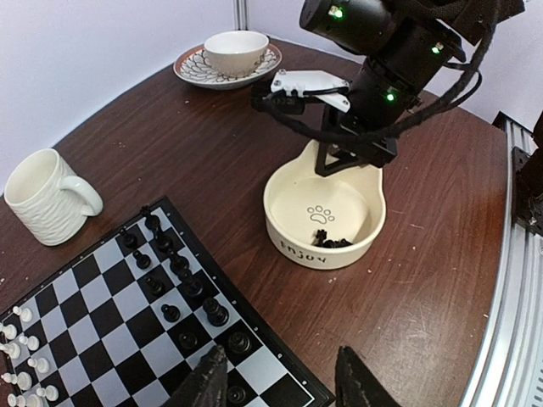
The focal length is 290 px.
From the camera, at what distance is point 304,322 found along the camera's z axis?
0.255 metres

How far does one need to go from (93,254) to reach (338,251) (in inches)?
10.31

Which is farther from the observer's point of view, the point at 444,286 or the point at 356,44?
the point at 444,286

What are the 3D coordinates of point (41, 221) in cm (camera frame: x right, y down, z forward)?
(-27.5, 1.1, 25.3)

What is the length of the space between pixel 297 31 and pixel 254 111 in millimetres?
377

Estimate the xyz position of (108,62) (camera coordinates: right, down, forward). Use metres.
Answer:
(-0.343, -0.300, 0.448)

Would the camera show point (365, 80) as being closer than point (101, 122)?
Yes

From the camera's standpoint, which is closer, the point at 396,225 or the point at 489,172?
the point at 396,225

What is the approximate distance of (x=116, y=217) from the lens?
318 mm

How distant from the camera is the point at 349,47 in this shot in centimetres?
18.7

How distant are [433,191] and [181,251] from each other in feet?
1.061

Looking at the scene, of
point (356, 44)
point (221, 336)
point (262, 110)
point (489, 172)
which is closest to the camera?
point (356, 44)

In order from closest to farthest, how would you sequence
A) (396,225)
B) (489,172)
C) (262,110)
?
(262,110)
(396,225)
(489,172)

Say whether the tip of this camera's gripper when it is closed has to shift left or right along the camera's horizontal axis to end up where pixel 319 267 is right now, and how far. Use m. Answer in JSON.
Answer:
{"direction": "right", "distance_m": 0.039}

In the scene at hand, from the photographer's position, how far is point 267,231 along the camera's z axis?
0.984 feet

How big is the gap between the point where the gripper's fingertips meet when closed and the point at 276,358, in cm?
14.6

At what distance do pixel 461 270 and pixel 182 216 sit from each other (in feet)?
1.097

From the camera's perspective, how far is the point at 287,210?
316 mm

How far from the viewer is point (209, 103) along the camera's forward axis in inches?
17.89

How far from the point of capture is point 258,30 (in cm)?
70.7

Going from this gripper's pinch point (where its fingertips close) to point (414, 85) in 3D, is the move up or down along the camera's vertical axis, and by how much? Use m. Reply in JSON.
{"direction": "up", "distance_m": 0.158}

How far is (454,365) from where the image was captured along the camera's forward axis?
0.727 feet

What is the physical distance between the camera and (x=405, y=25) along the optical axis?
0.170m

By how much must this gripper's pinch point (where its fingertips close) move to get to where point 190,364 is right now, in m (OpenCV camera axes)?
(-0.078, 0.078, 0.121)

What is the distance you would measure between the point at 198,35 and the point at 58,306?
0.662 m

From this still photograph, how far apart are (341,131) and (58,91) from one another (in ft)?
1.671

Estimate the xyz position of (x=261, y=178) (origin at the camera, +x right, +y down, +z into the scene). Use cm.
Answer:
(-2.2, -4.2, 35.6)
